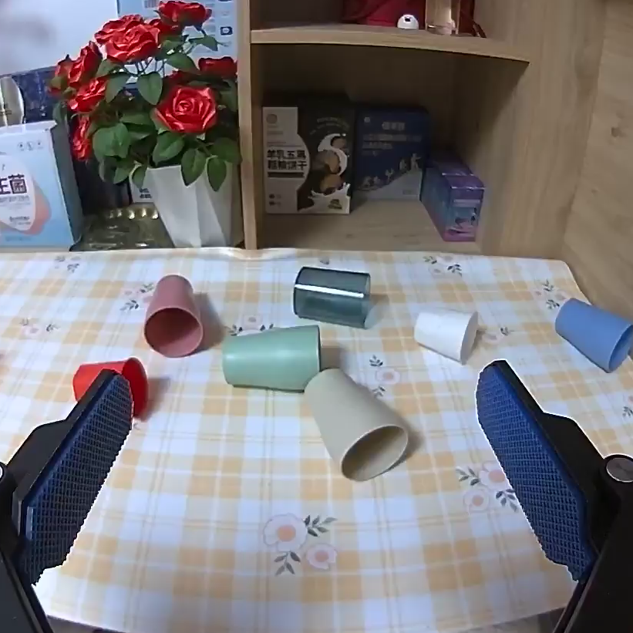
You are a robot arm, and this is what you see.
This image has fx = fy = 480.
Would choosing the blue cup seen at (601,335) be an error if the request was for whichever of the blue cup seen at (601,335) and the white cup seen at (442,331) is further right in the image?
no
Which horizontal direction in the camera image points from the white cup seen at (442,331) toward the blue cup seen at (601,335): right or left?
right
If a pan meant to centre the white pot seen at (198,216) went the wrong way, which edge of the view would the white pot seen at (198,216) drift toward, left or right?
left
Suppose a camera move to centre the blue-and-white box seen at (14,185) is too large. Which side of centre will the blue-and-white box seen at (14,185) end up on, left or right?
right
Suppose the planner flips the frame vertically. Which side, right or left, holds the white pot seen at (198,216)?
left
